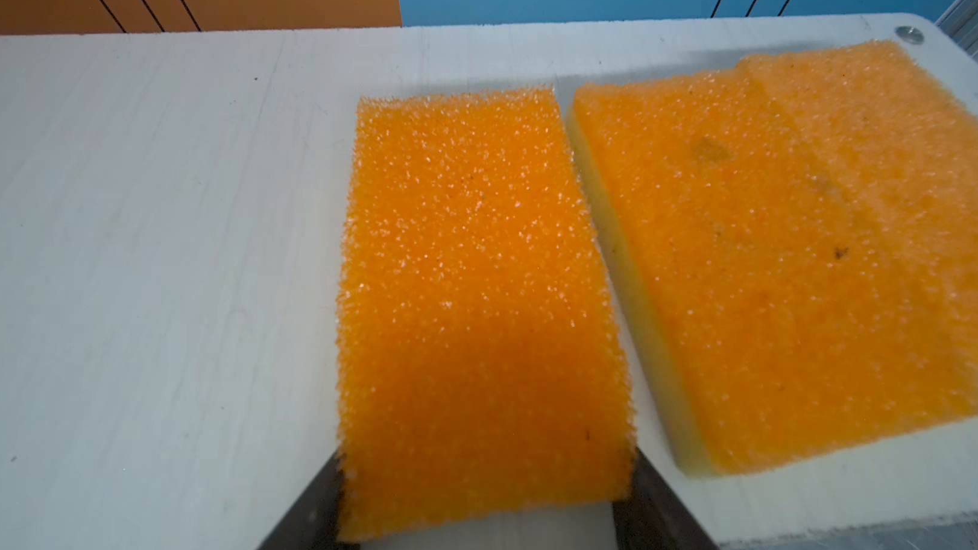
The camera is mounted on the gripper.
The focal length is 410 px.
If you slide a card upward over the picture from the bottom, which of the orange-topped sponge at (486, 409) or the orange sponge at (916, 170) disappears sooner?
the orange-topped sponge

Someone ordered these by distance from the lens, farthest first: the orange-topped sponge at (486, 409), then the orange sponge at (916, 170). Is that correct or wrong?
wrong

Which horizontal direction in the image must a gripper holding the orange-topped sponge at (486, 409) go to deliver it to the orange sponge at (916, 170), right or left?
right

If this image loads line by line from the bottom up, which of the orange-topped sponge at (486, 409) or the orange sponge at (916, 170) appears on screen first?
the orange-topped sponge

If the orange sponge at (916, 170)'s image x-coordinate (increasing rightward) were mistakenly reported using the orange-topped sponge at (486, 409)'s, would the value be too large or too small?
too small

